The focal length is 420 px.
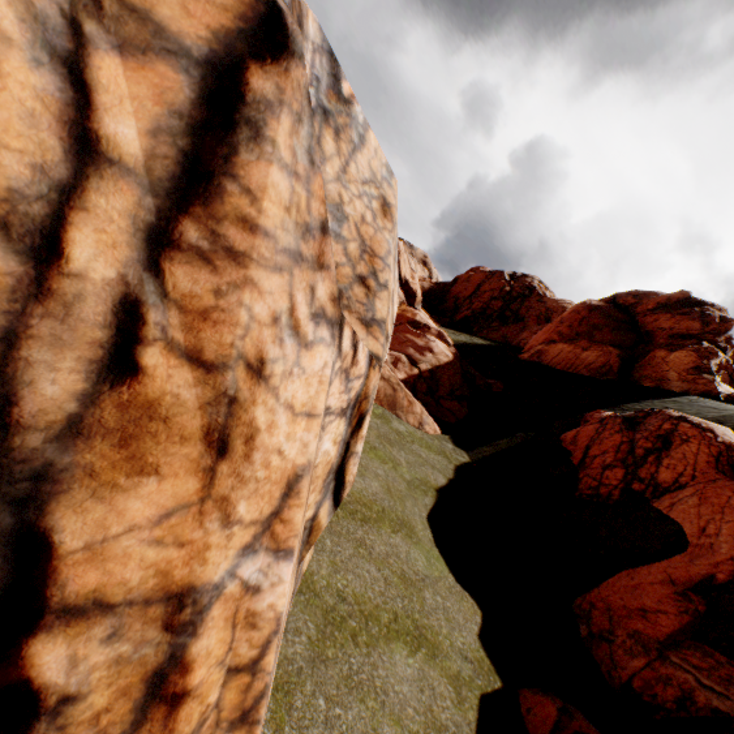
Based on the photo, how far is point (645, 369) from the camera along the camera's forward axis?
87.1 ft

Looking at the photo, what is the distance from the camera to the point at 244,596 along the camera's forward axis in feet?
13.6

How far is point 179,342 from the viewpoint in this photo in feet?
10.6

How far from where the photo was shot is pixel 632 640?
32.9 feet

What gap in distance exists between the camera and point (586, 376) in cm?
2869

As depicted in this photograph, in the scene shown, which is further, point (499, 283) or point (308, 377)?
point (499, 283)

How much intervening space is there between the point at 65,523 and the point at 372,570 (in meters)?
6.99

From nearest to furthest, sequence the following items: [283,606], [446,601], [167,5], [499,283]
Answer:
[167,5] < [283,606] < [446,601] < [499,283]

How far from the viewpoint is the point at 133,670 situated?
3.24m

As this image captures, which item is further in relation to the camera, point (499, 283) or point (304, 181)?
point (499, 283)

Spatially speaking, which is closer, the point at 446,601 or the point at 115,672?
the point at 115,672

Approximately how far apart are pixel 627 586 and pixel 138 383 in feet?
43.7

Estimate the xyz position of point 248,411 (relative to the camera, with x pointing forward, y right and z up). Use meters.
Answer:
(3.79, -1.09, -0.41)

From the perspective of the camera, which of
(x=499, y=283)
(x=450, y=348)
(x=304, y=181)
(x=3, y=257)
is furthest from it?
(x=499, y=283)

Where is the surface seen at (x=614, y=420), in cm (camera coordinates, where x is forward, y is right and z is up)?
(1645, 967, -212)

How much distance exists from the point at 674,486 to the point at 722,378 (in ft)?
182

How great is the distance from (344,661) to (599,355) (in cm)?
2783

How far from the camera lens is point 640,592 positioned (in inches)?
428

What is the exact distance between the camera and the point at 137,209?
2980mm

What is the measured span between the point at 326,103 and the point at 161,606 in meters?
6.71

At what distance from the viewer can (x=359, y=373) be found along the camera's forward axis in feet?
19.2

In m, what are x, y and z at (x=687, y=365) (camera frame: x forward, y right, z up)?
(24.24, 18.29, 0.02)

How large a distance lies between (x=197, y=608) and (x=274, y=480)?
1.31 m
